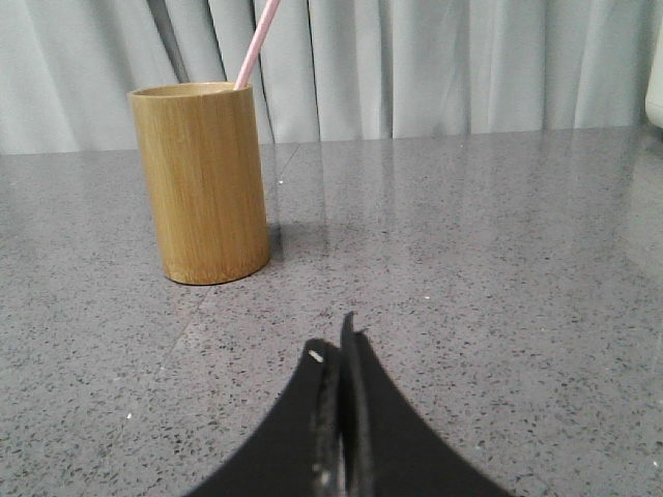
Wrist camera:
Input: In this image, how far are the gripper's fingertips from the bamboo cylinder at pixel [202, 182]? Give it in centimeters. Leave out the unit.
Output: 24.0
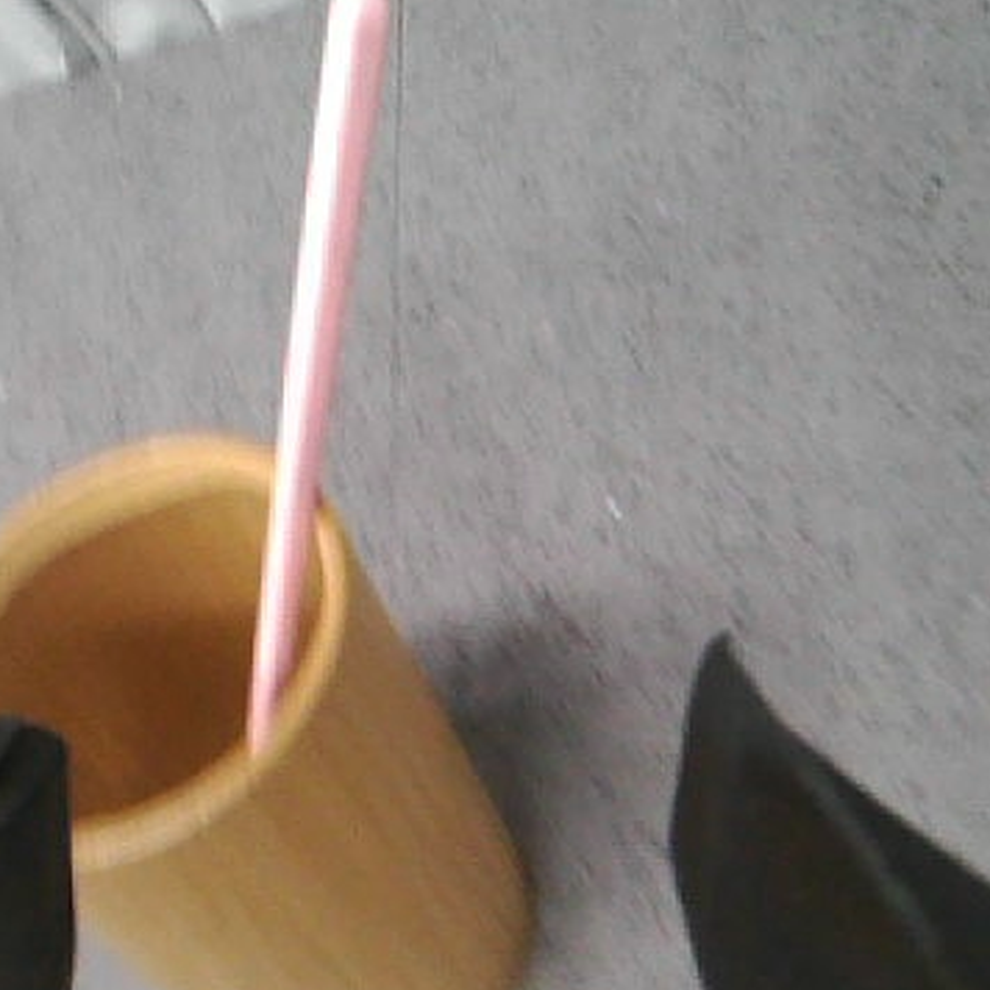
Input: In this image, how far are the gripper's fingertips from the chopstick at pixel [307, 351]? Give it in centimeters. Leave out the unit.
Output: 10.7
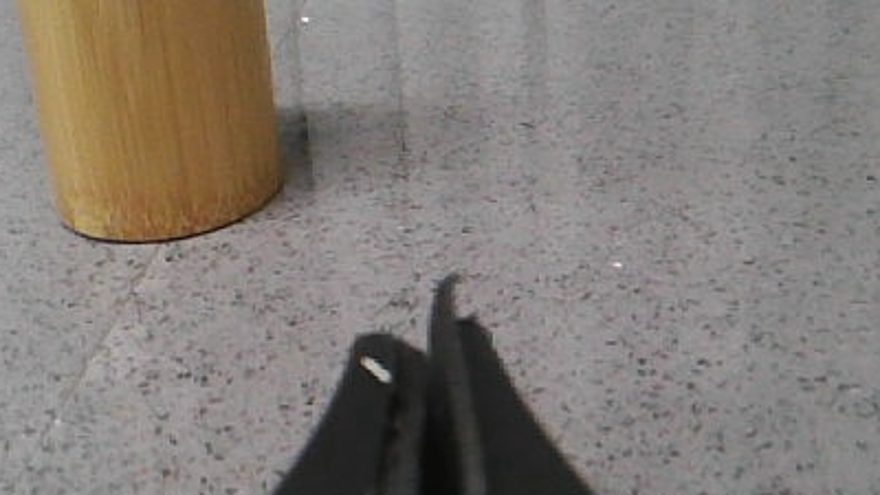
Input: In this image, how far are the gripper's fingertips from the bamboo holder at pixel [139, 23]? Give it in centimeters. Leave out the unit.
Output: 24.0
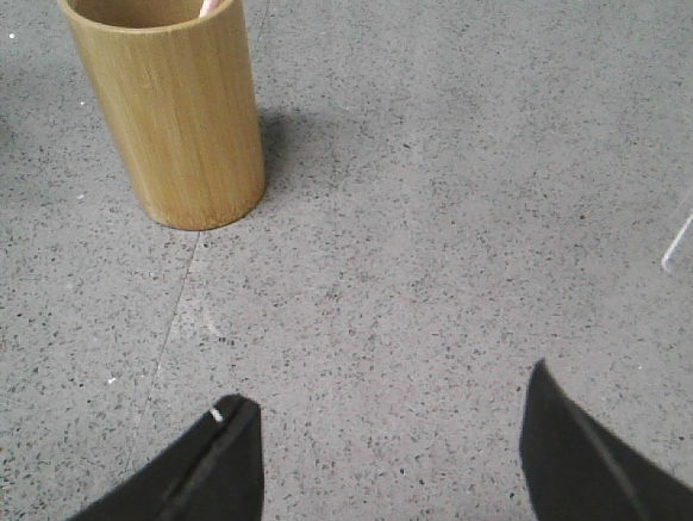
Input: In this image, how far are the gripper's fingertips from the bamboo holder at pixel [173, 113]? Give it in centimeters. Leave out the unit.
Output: 22.5
